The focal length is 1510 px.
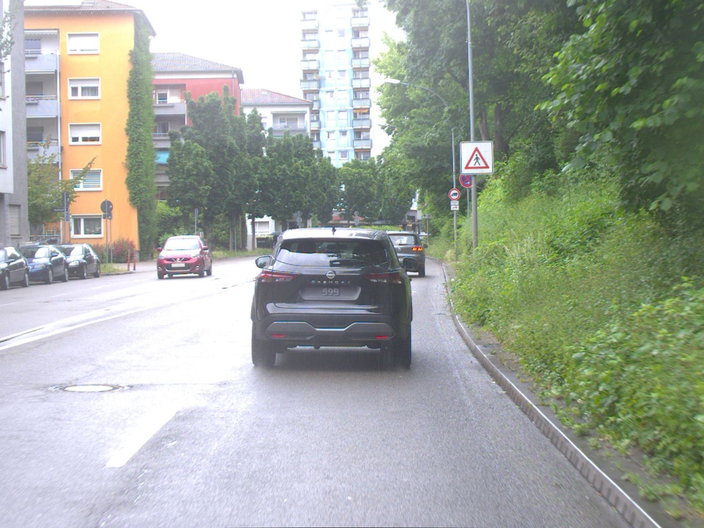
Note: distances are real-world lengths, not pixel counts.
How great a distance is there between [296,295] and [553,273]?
18.2ft

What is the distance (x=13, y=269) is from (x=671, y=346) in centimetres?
4093

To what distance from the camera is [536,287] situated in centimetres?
2053

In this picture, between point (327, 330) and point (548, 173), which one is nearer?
point (327, 330)

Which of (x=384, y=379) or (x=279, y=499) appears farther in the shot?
(x=384, y=379)

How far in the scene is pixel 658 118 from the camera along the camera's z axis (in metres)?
11.2

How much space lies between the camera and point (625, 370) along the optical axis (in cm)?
1070

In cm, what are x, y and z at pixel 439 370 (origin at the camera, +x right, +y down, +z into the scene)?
(100, 121, 1727)

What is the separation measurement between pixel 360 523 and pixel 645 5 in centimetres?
497

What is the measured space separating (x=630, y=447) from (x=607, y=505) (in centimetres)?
138

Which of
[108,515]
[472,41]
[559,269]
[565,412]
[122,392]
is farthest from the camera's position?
[472,41]

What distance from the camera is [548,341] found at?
1528 centimetres

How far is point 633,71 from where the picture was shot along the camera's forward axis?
1128 centimetres

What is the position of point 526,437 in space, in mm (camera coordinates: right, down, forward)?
(1310, 1300, 11372)

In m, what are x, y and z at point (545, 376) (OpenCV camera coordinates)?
(1.90, 1.10, 14.80)

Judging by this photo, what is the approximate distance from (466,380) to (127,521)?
27.1 feet

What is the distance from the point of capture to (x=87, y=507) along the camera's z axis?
8.37 m

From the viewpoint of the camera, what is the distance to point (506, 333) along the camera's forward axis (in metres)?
20.6

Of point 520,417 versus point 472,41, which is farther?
point 472,41

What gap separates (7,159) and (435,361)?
156ft

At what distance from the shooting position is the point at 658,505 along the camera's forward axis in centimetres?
792

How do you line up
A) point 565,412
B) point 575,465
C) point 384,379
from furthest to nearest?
point 384,379 → point 565,412 → point 575,465

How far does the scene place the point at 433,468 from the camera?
10012 mm
